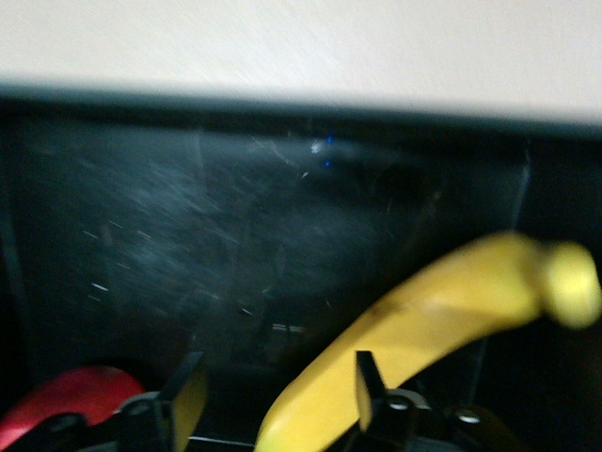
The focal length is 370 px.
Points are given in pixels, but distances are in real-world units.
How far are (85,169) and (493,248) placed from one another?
22.5cm

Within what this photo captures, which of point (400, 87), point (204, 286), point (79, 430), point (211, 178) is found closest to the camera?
point (79, 430)

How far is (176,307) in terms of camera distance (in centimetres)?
22.8

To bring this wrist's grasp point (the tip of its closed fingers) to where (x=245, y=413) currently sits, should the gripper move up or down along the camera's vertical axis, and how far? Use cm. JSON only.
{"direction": "down", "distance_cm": 6.3}

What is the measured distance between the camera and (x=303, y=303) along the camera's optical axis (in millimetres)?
219

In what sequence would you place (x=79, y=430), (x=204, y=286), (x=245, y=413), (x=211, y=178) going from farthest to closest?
(x=245, y=413)
(x=204, y=286)
(x=211, y=178)
(x=79, y=430)

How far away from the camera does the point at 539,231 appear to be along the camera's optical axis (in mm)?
184

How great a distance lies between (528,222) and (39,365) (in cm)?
32.0

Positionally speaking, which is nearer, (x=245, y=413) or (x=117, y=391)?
(x=117, y=391)

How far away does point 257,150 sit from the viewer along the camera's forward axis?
19.5 centimetres

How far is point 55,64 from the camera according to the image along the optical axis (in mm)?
192

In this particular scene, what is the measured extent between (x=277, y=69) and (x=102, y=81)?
0.311ft

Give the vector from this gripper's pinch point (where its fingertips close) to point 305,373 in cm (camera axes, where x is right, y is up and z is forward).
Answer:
(1.1, -1.2, 2.3)

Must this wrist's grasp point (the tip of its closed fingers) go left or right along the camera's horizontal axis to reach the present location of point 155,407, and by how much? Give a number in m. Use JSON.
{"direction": "left", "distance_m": 0.036}

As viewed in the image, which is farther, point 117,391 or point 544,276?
point 117,391

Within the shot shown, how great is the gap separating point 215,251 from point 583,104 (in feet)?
0.675

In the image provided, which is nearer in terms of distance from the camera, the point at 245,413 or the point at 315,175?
the point at 315,175

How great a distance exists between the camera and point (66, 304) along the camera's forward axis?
0.235 metres

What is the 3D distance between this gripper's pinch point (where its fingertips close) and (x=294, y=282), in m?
0.060

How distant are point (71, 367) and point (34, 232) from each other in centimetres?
9.7

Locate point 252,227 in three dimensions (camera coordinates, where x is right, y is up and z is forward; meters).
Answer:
(-0.029, 0.002, 0.208)

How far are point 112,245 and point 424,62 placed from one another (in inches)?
7.94

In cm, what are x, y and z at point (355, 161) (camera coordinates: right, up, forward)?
(2.7, 3.6, 19.2)

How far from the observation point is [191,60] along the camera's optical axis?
0.186 m

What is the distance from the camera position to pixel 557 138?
172mm

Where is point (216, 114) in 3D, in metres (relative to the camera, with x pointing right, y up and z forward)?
(-0.046, 0.061, 0.191)

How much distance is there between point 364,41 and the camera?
176 millimetres
